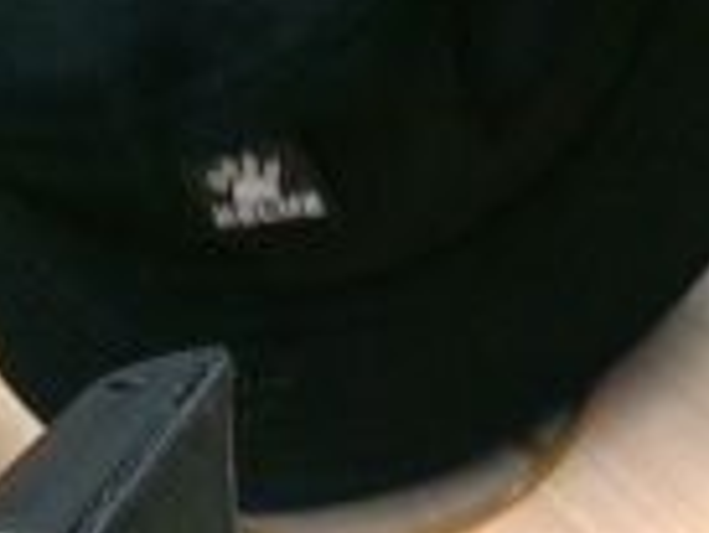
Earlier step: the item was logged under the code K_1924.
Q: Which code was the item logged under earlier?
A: The item was logged under the code K_1924.
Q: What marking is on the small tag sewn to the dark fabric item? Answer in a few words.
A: A pale handprint-like shape above lettering
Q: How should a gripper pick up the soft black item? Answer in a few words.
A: Pinch its edge gently, without crushing it
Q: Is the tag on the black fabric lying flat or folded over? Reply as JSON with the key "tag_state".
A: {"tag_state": "flat"}
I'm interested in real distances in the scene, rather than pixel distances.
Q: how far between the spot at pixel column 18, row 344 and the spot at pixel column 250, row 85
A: 158mm
